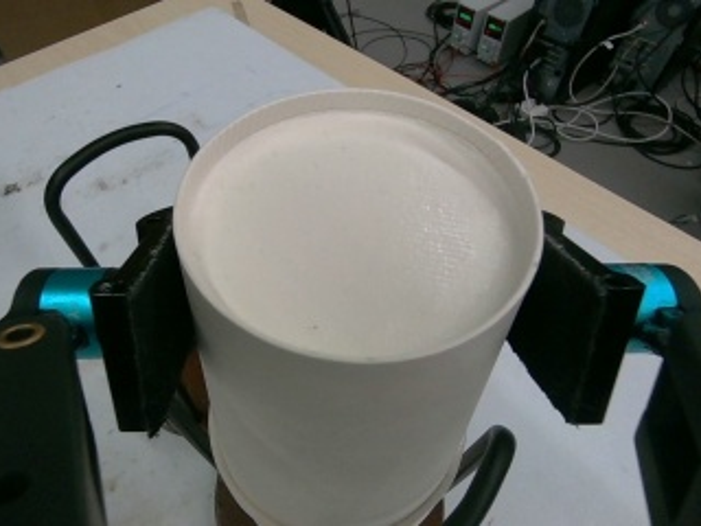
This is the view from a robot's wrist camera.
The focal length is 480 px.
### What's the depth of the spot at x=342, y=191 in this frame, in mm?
Roughly 91 millimeters from the viewpoint.

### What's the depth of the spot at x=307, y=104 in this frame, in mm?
Roughly 100 millimeters from the viewpoint.

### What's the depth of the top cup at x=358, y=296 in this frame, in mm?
Roughly 77 millimeters from the viewpoint.

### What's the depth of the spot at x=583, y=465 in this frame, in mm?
Roughly 248 millimeters from the viewpoint.

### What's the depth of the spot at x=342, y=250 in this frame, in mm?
Roughly 82 millimeters from the viewpoint.

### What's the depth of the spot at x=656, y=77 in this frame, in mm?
Roughly 1447 millimeters from the viewpoint.

